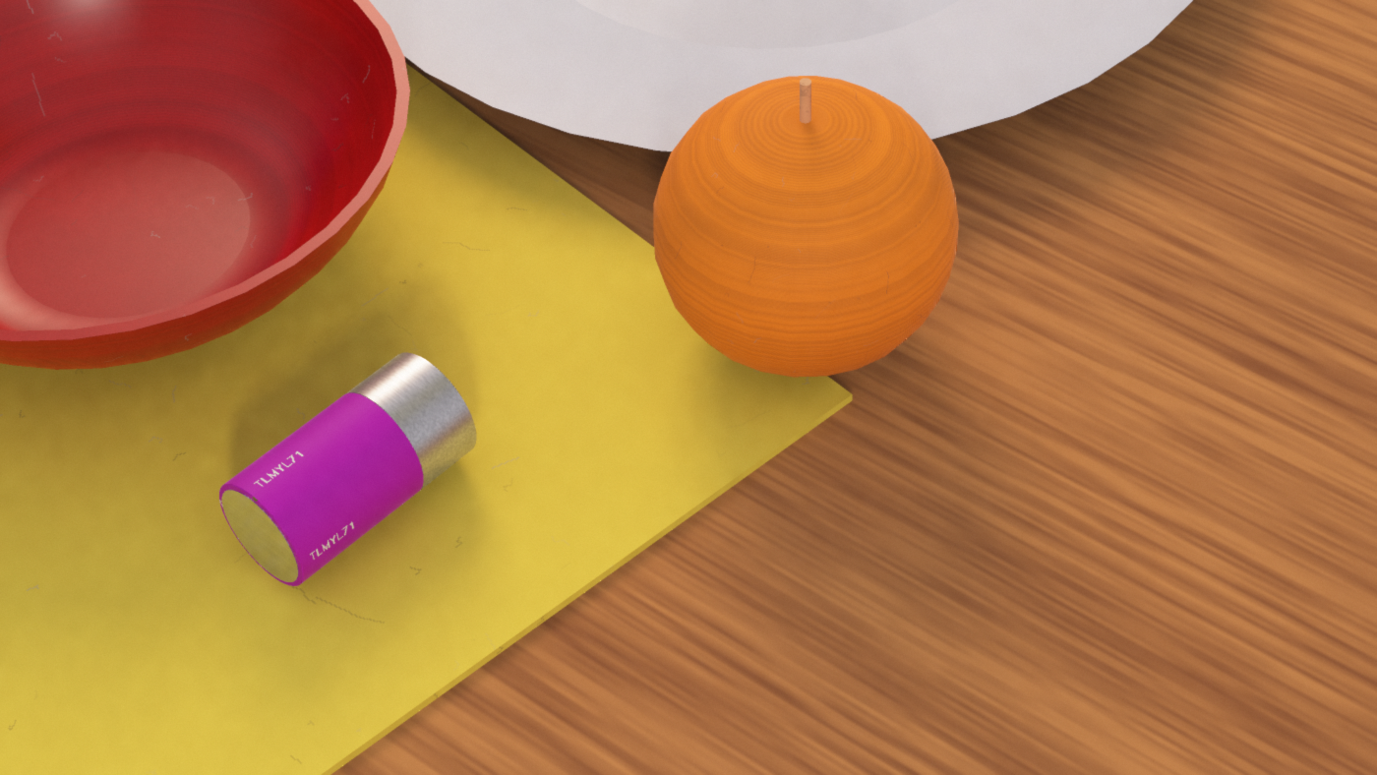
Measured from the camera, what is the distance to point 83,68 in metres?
0.60

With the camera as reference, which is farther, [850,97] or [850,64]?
[850,64]

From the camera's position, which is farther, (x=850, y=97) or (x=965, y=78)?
(x=965, y=78)

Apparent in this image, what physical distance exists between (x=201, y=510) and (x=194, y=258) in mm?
76

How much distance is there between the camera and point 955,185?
59.0cm

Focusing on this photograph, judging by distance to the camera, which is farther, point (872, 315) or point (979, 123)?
point (979, 123)

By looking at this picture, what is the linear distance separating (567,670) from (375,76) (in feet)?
0.53

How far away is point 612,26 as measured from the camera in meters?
0.62

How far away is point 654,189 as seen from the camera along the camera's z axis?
0.59 metres

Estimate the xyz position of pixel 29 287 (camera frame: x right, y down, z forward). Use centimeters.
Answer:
(-15.4, -2.3, 56.7)

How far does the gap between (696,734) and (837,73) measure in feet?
0.63

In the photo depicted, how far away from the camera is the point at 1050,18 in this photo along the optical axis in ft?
2.01

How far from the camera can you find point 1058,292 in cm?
56.3

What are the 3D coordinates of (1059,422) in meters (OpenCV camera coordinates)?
(0.082, 0.008, 0.535)

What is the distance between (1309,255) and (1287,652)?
0.12 m

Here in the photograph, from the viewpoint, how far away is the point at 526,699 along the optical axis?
19.24 inches

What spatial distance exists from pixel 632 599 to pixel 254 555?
0.263ft

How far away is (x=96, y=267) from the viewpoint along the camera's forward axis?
1.873 feet

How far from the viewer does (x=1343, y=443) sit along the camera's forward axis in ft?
1.73

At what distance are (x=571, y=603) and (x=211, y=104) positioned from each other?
0.18m

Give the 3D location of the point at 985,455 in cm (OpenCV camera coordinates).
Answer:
(6.5, 1.5, 53.0)
